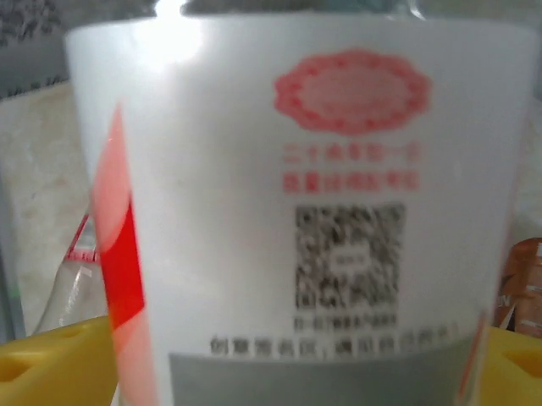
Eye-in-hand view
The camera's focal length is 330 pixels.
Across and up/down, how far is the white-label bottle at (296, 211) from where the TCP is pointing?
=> right by 0.1 inches; up by 2.0 inches
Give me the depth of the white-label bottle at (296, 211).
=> 1.9 inches
